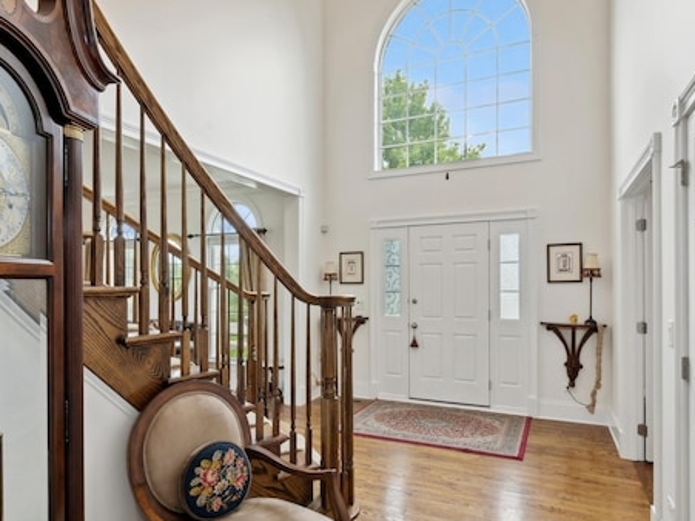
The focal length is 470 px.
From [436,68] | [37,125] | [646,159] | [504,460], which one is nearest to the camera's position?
[37,125]

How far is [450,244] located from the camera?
5085 mm

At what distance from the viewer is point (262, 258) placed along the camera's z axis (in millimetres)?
2295

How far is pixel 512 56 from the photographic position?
16.5 feet

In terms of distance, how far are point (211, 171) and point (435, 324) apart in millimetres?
2781

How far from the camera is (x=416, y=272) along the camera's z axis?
17.2ft

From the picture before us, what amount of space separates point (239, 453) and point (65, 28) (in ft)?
4.97

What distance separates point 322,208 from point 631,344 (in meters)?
3.51

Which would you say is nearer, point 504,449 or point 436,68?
point 504,449

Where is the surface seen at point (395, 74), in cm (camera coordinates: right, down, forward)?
(57, -218, 563)

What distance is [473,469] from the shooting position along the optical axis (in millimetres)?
3293

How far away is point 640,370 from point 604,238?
1.45m

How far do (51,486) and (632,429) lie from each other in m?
3.74

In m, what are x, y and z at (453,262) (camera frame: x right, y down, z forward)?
(1.15, 0.03, 5.07)

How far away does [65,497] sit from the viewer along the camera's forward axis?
117cm

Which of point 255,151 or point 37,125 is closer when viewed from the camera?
point 37,125

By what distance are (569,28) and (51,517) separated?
5.41 meters

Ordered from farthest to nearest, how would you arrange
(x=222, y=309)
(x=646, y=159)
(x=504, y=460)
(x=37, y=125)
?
(x=504, y=460) > (x=646, y=159) > (x=222, y=309) > (x=37, y=125)

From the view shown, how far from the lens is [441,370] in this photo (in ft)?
16.6

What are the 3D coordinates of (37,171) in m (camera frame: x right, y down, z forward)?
(-0.74, -0.21, 1.15)

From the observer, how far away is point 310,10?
18.2 feet

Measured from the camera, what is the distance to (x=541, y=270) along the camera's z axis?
15.3ft

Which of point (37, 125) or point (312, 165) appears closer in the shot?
point (37, 125)
